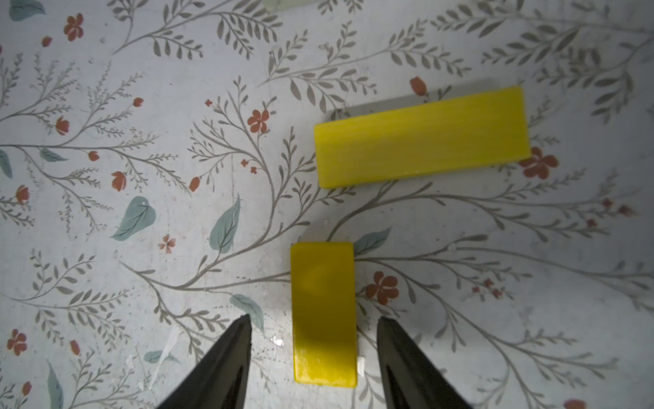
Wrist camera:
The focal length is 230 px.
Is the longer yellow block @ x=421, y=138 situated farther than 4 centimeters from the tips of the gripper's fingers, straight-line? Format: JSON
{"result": true}
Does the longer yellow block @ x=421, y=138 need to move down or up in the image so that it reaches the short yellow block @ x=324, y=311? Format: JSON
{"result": "down"}
